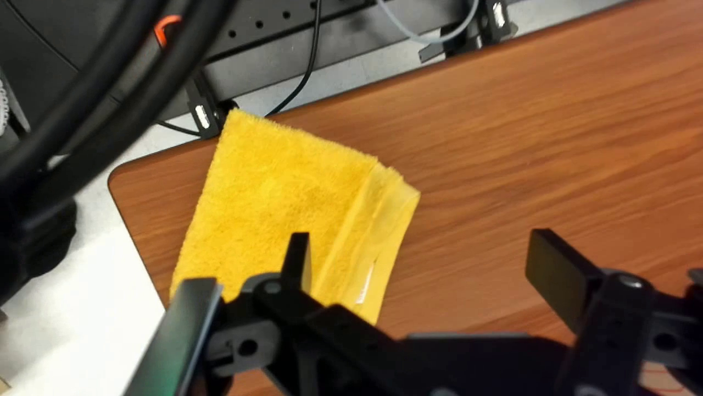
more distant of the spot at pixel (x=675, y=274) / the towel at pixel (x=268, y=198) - the spot at pixel (x=675, y=274)
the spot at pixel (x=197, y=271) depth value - 32.9 centimeters
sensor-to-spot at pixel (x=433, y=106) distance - 33.1 centimeters
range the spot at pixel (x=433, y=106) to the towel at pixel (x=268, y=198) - 15.3 centimeters
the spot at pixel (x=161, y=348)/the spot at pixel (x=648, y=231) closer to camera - the spot at pixel (x=161, y=348)
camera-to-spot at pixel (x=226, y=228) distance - 32.4 centimeters
